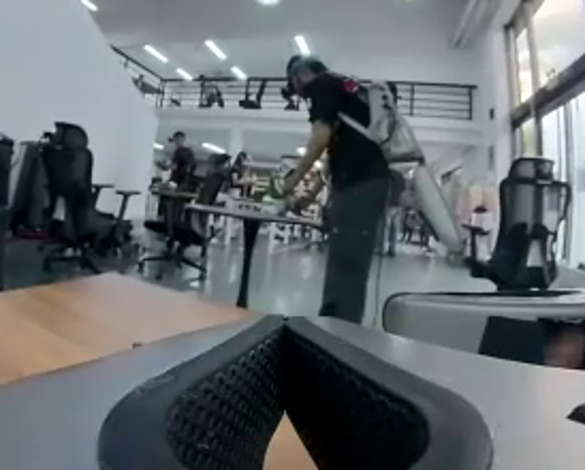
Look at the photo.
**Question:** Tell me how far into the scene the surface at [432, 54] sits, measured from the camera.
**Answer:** approx. 220.6 inches

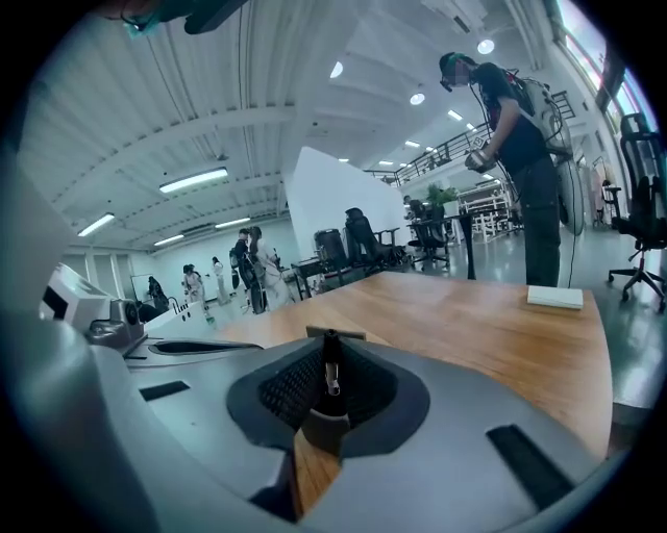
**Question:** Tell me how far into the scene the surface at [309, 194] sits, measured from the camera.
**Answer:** approx. 134.7 inches

